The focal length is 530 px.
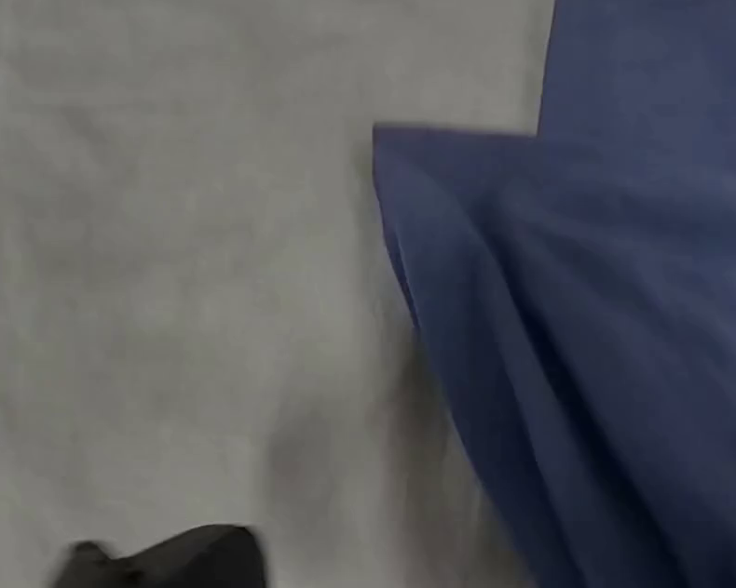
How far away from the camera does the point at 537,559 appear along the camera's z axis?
0.385 ft

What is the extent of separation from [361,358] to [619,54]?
16.4 centimetres

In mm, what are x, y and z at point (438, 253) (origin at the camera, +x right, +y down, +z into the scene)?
(21, -12, 161)

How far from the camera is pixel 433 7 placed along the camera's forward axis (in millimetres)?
230

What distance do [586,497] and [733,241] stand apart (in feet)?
0.288

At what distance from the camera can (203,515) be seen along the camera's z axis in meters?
0.151

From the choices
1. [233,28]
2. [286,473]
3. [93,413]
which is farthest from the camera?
[233,28]

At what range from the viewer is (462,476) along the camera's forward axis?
5.42 inches

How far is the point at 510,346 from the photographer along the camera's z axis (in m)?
0.137

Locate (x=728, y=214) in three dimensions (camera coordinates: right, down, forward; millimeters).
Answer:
(104, -24, 129)

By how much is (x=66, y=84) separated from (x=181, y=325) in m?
0.202

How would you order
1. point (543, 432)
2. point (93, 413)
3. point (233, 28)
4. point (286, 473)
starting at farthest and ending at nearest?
1. point (233, 28)
2. point (93, 413)
3. point (286, 473)
4. point (543, 432)

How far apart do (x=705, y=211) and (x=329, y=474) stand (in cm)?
13.5

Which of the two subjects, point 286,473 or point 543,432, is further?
point 286,473

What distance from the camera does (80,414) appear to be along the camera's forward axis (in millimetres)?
177

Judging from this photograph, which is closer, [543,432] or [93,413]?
[543,432]

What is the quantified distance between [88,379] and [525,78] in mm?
204

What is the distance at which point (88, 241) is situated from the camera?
0.212 metres

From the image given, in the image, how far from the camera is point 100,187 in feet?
0.738

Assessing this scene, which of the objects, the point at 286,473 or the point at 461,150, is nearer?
the point at 286,473

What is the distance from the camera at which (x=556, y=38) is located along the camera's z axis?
200 mm

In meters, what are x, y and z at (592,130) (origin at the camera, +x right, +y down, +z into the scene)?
(0.080, -0.061, 0.176)

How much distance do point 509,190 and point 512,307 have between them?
0.044m
